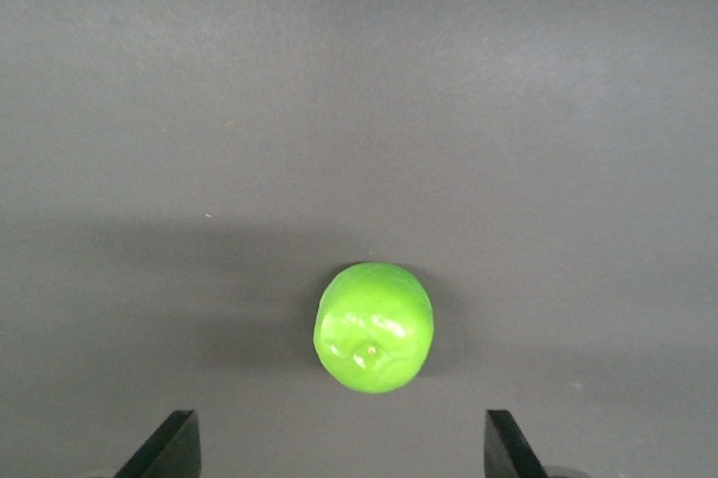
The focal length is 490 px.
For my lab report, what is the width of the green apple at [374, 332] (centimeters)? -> Roughly 7.1 cm.
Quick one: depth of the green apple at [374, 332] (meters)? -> Roughly 0.279 m.
